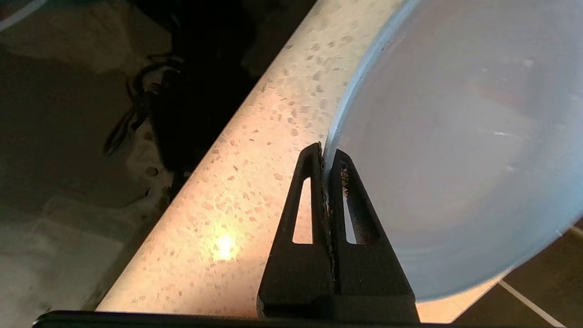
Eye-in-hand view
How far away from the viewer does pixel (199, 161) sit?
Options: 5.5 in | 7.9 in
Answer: 5.5 in
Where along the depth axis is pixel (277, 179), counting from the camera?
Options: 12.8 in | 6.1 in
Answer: 6.1 in
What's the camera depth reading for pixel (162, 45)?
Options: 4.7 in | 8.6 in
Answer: 4.7 in
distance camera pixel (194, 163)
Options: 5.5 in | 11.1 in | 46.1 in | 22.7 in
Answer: 5.5 in
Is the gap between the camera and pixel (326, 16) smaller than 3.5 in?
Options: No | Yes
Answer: No
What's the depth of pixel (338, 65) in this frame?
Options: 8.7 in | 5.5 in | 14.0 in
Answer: 5.5 in
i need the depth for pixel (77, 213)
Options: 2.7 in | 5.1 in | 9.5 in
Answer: 5.1 in
